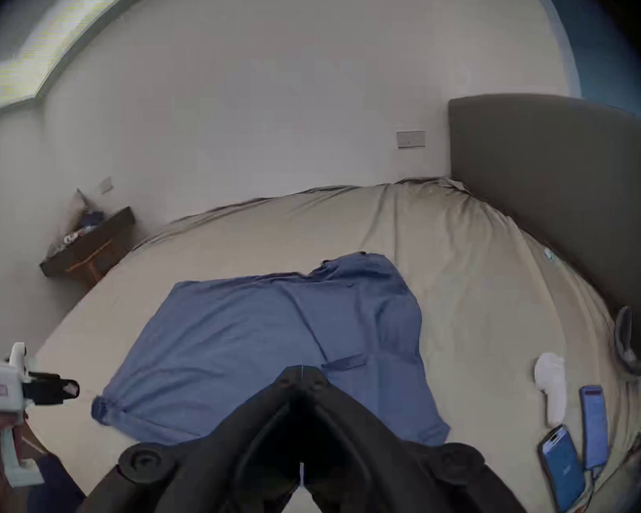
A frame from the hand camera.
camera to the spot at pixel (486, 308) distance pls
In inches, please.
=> 15.5
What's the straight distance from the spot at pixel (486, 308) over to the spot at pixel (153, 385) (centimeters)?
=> 71.1
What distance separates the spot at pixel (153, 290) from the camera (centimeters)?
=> 62.9
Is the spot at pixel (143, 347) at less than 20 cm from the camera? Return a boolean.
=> False
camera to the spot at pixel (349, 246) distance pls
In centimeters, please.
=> 68.1
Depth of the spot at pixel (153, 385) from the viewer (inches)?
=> 12.5
